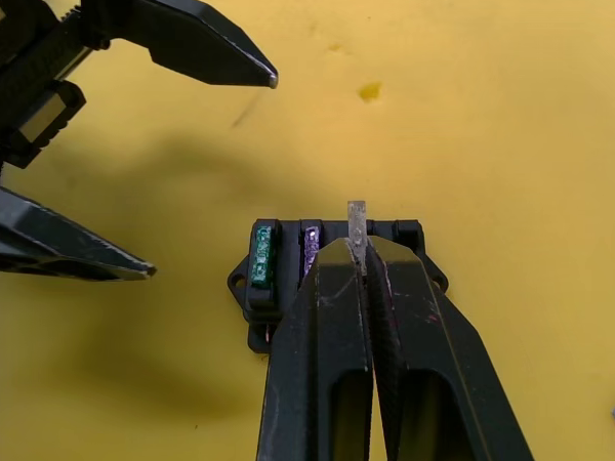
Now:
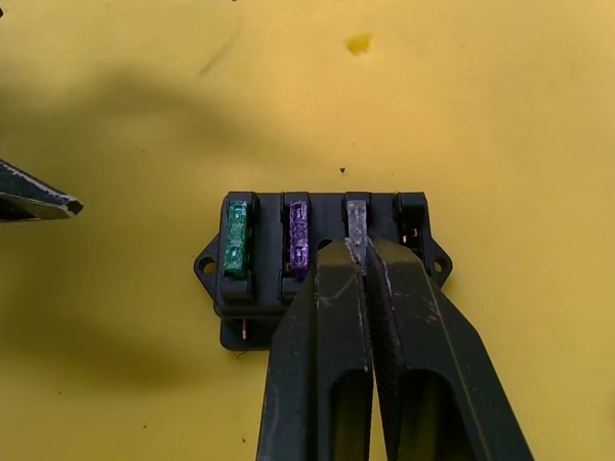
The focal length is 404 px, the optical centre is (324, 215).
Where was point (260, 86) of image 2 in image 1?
[284, 132]
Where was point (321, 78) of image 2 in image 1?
[336, 123]
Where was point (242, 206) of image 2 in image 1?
[267, 230]
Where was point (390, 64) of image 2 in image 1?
[396, 107]
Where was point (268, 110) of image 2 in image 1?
[290, 152]
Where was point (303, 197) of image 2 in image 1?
[317, 223]
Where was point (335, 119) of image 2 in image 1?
[349, 158]
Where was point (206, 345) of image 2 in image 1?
[241, 354]
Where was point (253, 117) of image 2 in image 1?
[278, 159]
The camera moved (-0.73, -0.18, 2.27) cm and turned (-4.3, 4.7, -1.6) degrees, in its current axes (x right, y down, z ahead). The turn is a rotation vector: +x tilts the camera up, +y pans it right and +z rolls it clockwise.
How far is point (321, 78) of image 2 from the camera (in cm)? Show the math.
In image 1: (336, 123)
Lens distortion: small
With the camera's turn undone = (336, 123) rotated by (4.3, -4.7, 1.6) degrees = (306, 90)
Shift in x = 306 - 321 = -15 px
Pixels from centre = 306 - 324 = -18 px
Depth = (focal length · move right - pixels from centre · move ahead) / shift = (404 · (-0.73) - (-18) · 2.27) / (-15) = (-294.92 - (-40.86)) / (-15) = -254.06 / (-15) = 16.9 cm
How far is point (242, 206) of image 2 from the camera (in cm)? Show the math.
In image 1: (267, 230)
Lens distortion: small
With the camera's turn undone = (267, 230) rotated by (4.3, -4.7, 1.6) degrees = (233, 198)
Shift in x = 233 - 242 = -9 px, too small to triangulate
Depth ≈ 12.0 cm
